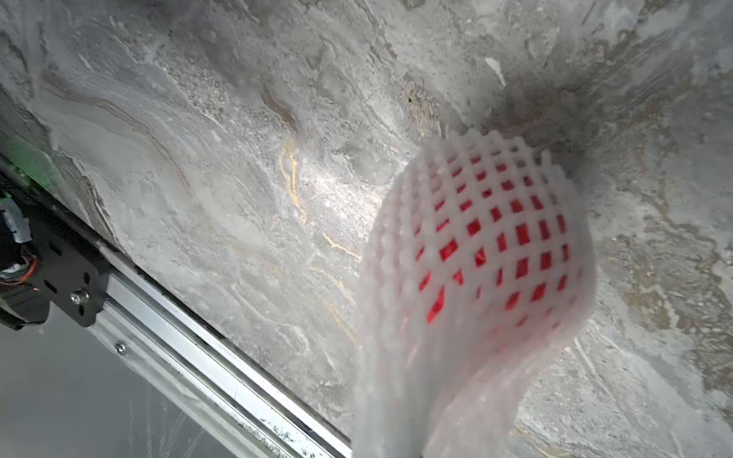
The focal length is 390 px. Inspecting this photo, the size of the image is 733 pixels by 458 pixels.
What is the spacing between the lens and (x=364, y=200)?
0.216 meters

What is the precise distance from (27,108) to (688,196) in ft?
1.348

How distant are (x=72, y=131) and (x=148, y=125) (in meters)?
0.071

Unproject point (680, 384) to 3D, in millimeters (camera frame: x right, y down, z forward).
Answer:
(156, 72, 177)

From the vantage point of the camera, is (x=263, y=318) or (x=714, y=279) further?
(x=263, y=318)

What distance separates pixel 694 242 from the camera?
15.9 cm

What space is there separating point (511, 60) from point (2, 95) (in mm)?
356

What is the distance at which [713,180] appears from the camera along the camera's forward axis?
151 mm

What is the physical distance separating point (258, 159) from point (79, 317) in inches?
8.65

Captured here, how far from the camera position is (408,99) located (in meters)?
0.191

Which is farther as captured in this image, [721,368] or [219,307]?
[219,307]

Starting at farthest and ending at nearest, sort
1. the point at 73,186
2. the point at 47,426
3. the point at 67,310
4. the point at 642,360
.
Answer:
the point at 47,426
the point at 67,310
the point at 73,186
the point at 642,360

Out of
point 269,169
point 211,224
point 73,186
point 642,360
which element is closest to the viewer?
point 642,360

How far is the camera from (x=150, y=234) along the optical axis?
0.952ft

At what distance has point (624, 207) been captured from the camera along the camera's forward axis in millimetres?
166

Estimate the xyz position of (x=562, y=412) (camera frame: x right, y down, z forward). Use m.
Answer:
(0.110, 0.096, 0.205)

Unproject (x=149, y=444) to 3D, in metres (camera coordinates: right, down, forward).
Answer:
(-0.196, 0.185, 0.368)

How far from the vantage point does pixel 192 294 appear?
291 mm

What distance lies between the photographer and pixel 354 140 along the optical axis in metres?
0.209

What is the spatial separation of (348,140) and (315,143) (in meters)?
0.020

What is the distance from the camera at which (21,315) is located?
1.205ft

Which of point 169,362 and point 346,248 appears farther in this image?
point 169,362

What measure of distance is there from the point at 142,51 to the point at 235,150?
0.078 m
